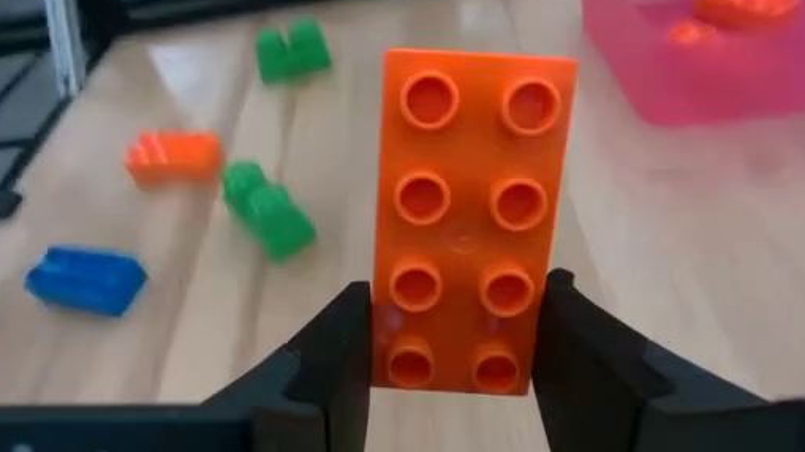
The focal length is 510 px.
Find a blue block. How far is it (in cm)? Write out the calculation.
Position in the image: (84, 278)
Edge pixels: (34, 267), (139, 290)
Apparent size = √((139 − 34)² + (290 − 267)²) = 107 px
True size ≈ 6.5 cm
Depth = focal length × true size / apparent size = 510 × 6.5 / 107 = 31.0 cm
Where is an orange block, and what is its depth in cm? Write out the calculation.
Position in the image: (475, 106)
Edge pixels: (461, 391), (481, 53)
Apparent size = √((481 − 461)² + (391 − 53)²) = 339 px
True size ≈ 6.0 cm
Depth = focal length × true size / apparent size = 510 × 6.0 / 339 = 9.0 cm
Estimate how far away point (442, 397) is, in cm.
23.2
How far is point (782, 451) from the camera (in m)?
0.040
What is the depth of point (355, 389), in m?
0.080
